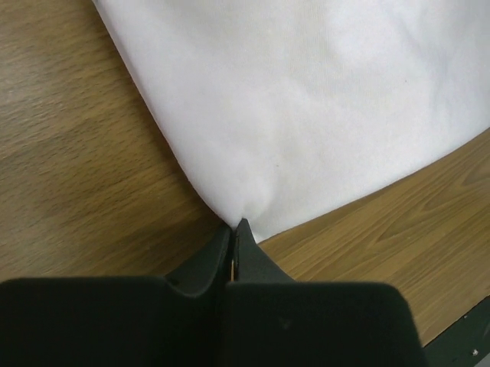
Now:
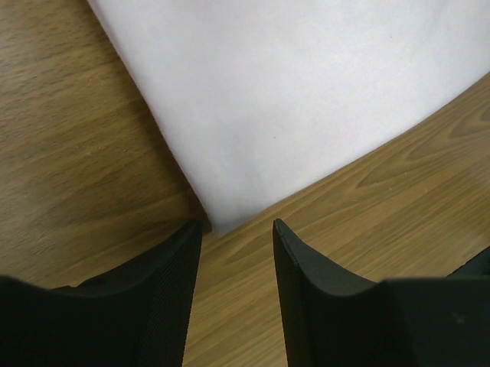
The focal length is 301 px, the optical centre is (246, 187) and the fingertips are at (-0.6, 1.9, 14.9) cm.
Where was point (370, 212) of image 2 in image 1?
[390, 260]
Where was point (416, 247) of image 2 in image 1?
[437, 285]
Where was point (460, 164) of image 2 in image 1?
[475, 206]
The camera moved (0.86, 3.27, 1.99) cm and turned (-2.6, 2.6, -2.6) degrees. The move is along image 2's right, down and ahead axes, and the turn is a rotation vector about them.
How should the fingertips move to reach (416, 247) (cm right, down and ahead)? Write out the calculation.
In image 1: (437, 285)
Lens distortion: small
Corrected for the turn = (437, 285) rotated by (2.6, -2.6, 2.6) degrees = (412, 276)
Shift in y = 276 − 247 = 29 px
Pixels from centre = 276 − 187 = 89 px
Depth = (focal length × move down − pixels from centre × move ahead) ÷ shift = (301 × 3.27 − 89 × 1.99) ÷ 29 = (984.27 − 177.11) ÷ 29 = 807.16 ÷ 29 = 27.8 cm
Right of the camera = (x − centre x) × depth ÷ focal length = (416 − 246) × 27.8 ÷ 301 = 15.7 cm
Down from the camera = (y − centre y) × depth ÷ focal length = (247 − 187) × 27.8 ÷ 301 = 5.5 cm
From the fingertips = (right, down, depth) − fingertips = (15.7, 5.5, 27.8) − (-0.6, 1.9, 14.9) = (16.3, 3.6, 12.9) cm
Would the fingertips close on that exact spot? no
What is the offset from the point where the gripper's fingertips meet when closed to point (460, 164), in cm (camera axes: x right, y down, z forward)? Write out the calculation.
In image 1: (475, 206)
Lens distortion: small
Corrected for the turn = (475, 206) rotated by (2.6, -2.6, 2.6) degrees = (453, 202)
Shift in y = 202 − 164 = 38 px
Pixels from centre = 202 − 187 = 15 px
Depth = (focal length × move down − pixels from centre × move ahead) ÷ shift = (301 × 3.27 − 15 × 1.99) ÷ 38 = (984.27 − 29.85) ÷ 38 = 954.42 ÷ 38 = 25.1 cm
Right of the camera ≈ 18.1 cm
Down from the camera ≈ -1.9 cm
From the fingertips = (right, down, depth) − fingertips = (18.1, -1.9, 25.1) − (-0.6, 1.9, 14.9) = (18.7, -3.8, 10.2) cm
Would the fingertips close on that exact spot? no
